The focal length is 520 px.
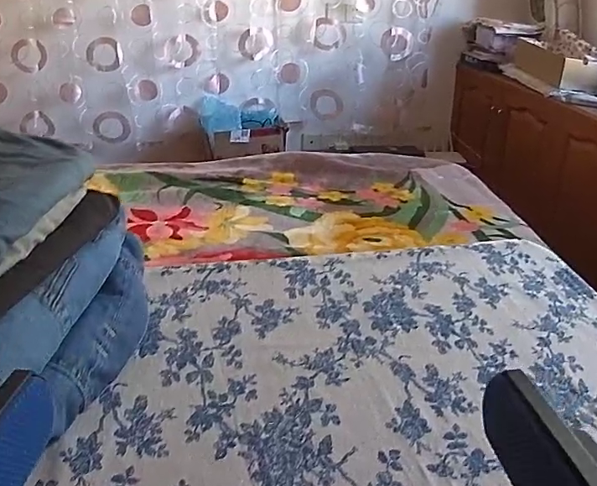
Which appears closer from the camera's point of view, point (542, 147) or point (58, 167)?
point (58, 167)

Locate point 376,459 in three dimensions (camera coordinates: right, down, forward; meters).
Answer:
(0.053, 0.143, 0.320)

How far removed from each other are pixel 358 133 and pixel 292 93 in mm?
354

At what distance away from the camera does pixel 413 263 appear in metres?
0.542

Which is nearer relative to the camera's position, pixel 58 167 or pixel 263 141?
pixel 58 167

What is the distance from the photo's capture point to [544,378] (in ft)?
1.274

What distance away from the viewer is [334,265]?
53.5cm

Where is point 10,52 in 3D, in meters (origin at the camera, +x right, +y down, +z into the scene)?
(-1.175, -0.784, 1.791)

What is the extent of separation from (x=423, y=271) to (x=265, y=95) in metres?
1.770

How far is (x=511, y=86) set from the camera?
1.902 metres

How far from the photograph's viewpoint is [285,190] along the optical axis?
1393mm

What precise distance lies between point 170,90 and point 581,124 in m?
1.598

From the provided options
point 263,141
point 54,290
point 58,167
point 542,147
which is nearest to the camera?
point 54,290

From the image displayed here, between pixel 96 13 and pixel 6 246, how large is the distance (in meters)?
1.909

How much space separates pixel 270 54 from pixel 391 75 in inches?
21.60

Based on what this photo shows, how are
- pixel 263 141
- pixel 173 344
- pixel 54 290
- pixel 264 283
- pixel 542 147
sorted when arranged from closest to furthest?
pixel 54 290 → pixel 173 344 → pixel 264 283 → pixel 542 147 → pixel 263 141

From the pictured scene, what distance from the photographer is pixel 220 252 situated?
109.2 centimetres

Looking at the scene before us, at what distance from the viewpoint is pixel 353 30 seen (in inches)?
82.08

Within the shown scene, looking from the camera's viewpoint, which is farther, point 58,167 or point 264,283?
point 264,283

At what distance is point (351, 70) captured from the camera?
2.159 meters

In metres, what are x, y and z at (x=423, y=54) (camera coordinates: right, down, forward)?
(0.574, -0.843, 2.190)

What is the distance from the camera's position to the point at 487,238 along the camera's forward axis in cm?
118.9

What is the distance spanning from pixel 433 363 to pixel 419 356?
0.014m
